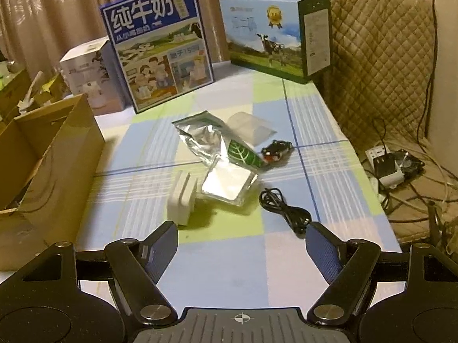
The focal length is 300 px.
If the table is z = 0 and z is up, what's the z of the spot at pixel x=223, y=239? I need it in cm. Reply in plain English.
It's 0.0 centimeters up.
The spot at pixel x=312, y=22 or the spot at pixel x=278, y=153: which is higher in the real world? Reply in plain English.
It's the spot at pixel x=312, y=22.
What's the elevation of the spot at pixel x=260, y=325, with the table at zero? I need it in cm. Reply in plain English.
Its height is 25.6 centimeters.
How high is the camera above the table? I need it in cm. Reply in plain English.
It's 31.6 centimeters up.
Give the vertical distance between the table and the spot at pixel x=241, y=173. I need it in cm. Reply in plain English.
It's 3.6 centimeters up.
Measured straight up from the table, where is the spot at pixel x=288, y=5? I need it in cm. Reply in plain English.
Its height is 19.3 centimeters.
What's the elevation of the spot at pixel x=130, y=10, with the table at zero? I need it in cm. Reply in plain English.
It's 25.4 centimeters up.
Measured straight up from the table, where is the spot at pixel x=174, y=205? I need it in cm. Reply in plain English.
It's 5.2 centimeters up.
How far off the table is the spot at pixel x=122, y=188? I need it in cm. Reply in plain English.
Its height is 0.0 centimeters.
